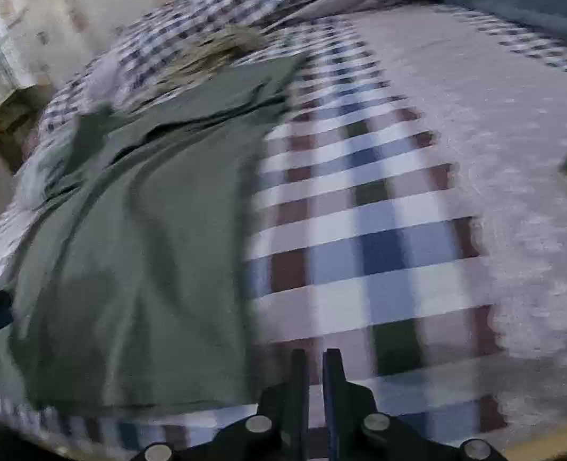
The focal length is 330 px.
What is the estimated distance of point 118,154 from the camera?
47.6cm

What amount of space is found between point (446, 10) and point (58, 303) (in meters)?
0.988

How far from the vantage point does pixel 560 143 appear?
0.179 metres

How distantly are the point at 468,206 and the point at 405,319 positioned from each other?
79mm

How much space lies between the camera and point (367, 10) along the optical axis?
0.770 meters

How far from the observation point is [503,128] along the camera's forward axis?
0.207 m

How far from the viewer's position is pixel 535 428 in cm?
11.8

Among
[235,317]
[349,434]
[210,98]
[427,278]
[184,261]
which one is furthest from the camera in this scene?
[210,98]

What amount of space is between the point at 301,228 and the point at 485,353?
12.9 cm

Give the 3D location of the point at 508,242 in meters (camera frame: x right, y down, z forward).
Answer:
(0.120, 0.003, 0.147)

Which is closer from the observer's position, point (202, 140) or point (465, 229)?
point (465, 229)

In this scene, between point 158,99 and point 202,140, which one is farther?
point 158,99

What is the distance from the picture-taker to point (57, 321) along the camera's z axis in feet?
0.795

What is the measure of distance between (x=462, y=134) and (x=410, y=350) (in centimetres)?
17.0

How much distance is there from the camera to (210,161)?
0.308 m

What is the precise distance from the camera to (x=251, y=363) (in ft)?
0.533

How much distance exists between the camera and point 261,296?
0.592ft

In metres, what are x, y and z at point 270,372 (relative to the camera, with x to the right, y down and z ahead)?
(-0.008, 0.074, 0.162)

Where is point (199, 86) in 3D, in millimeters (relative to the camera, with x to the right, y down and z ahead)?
(-171, -290, 598)

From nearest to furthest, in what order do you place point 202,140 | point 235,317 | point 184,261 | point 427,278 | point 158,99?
1. point 427,278
2. point 235,317
3. point 184,261
4. point 202,140
5. point 158,99

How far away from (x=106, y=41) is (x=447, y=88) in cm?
163.8

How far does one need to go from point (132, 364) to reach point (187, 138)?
0.947 feet

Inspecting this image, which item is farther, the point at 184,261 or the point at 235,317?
the point at 184,261
